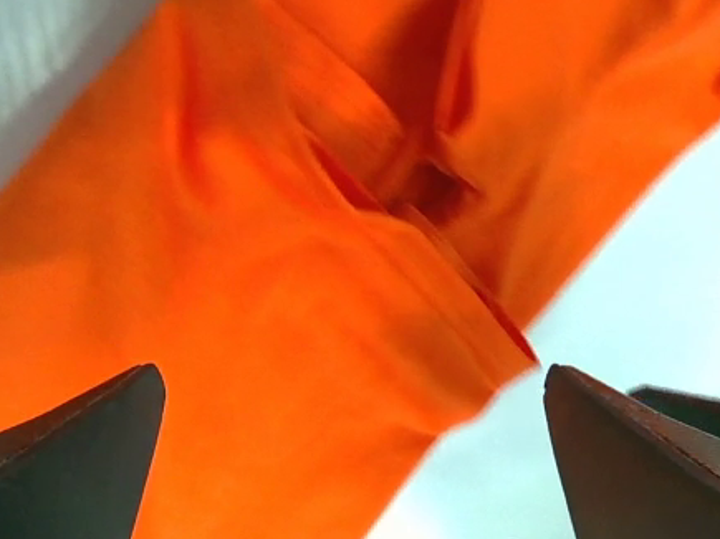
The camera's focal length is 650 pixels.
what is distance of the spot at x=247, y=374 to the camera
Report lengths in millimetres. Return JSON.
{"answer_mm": 229}
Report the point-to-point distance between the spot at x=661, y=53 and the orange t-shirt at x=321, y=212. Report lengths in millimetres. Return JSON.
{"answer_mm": 178}
